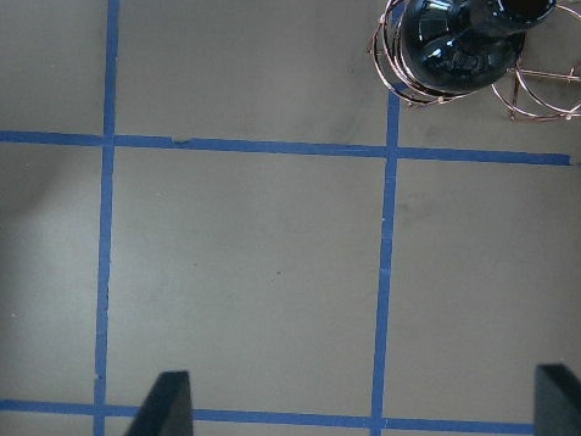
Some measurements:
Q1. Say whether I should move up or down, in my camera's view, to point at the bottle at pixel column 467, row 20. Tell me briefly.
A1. In the picture, up.

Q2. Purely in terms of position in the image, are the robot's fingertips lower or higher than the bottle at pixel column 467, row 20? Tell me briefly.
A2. The robot's fingertips are lower in the image.

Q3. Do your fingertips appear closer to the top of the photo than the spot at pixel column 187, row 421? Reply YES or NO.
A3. YES.

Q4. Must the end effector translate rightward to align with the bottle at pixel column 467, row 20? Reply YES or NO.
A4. YES

